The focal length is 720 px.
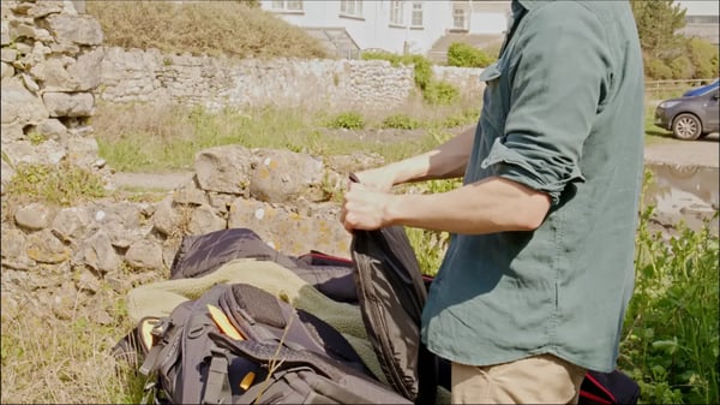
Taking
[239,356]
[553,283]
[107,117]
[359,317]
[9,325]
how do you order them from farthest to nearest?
[107,117], [9,325], [359,317], [239,356], [553,283]

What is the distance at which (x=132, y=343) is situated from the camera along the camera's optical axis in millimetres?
3127

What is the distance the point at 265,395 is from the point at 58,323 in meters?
2.35

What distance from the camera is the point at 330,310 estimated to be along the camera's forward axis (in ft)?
9.21

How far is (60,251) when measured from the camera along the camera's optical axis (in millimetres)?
4633

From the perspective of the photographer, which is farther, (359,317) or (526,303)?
(359,317)

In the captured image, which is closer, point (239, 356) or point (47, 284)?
point (239, 356)

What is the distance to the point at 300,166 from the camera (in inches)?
183

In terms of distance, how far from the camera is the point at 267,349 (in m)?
2.13

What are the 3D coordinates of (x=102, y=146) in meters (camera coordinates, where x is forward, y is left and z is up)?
(10.70, 3.82, 0.84)

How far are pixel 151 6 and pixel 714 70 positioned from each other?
29.8 m

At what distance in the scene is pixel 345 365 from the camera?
217 centimetres

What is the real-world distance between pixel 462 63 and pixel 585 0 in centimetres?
2938

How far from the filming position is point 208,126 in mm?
13195

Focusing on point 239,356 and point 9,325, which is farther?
point 9,325

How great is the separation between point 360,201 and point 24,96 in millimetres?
3899

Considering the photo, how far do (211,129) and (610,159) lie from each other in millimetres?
11829

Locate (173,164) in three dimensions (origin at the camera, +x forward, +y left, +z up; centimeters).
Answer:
(1059, 274, 56)

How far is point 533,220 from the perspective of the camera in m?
1.66

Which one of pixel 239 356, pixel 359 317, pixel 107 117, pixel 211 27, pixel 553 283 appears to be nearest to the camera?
pixel 553 283

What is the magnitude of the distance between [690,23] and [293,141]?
2106 inches

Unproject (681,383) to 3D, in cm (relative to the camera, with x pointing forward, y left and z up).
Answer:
(314, -140, -79)

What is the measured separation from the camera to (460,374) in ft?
6.09
